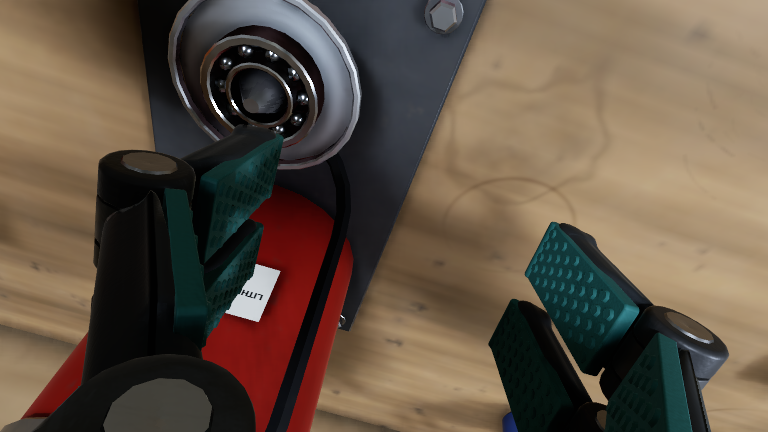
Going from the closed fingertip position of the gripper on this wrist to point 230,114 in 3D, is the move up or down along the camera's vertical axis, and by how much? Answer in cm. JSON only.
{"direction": "up", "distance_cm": 7.0}

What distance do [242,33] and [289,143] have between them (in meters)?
0.059

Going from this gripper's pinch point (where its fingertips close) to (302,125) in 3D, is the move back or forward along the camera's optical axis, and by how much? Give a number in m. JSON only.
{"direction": "forward", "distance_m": 0.097}

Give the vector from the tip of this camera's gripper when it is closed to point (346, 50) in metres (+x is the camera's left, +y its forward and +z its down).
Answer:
(0.022, 0.076, -0.095)

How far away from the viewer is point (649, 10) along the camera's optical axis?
8.99 inches

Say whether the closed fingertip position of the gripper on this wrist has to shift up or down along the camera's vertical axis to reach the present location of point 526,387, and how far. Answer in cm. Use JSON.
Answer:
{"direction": "down", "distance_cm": 3.3}

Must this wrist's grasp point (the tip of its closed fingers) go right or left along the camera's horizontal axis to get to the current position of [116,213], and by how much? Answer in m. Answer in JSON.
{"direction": "left", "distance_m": 0.049}

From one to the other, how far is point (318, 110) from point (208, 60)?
5.8 cm

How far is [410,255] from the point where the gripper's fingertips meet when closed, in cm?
25.5

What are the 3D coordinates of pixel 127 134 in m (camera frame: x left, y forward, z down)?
(0.205, 0.337, -0.065)

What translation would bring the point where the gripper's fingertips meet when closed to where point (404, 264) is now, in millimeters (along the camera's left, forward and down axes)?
(-16, 262, 30)

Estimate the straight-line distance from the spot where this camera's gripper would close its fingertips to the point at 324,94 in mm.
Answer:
132

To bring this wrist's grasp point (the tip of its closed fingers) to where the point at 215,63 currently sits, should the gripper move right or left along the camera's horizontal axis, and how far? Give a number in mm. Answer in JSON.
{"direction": "left", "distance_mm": 88}

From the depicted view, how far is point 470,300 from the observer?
0.411 m

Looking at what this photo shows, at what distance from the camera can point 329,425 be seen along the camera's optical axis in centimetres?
62.1

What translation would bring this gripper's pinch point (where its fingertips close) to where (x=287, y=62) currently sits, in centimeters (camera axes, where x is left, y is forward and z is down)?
(4.9, 7.4, -8.8)

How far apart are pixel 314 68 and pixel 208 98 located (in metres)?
0.059

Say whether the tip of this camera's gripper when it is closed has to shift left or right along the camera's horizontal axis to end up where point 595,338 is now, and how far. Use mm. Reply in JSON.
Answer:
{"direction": "right", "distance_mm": 45}

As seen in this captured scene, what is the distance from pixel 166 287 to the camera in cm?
5.1

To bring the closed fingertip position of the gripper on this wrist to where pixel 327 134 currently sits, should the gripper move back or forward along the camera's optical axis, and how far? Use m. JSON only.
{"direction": "forward", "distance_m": 0.116}
